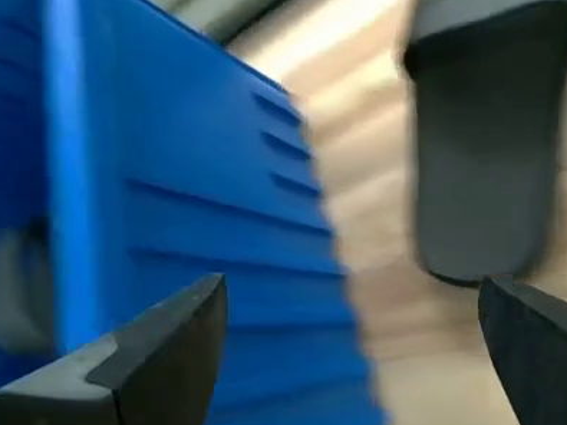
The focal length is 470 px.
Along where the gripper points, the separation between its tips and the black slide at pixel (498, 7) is 15.9 centimetres.
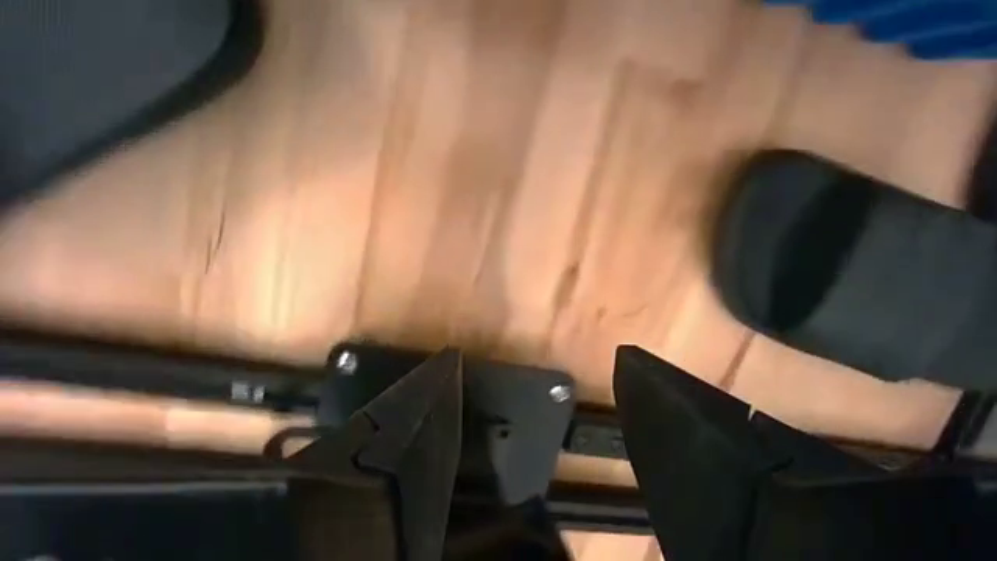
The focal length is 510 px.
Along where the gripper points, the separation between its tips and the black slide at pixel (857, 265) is 14.9 centimetres.
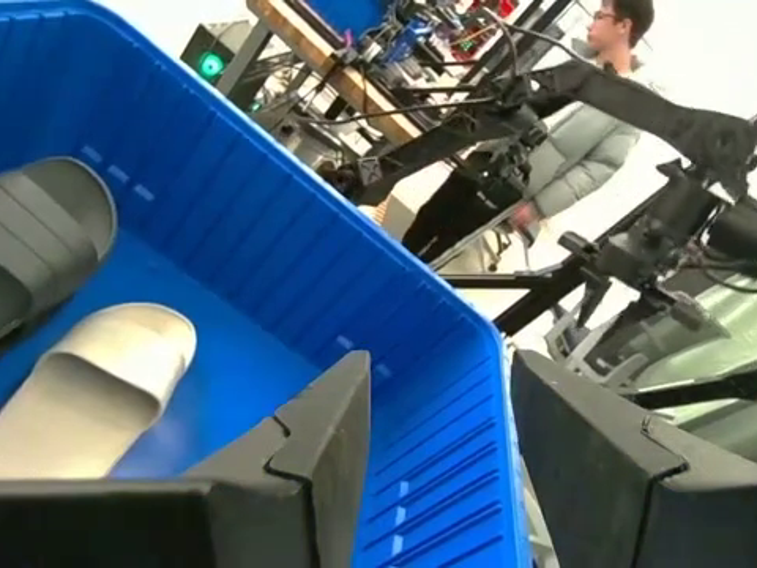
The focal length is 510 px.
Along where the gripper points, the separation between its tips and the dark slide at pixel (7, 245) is 23.4 centimetres.
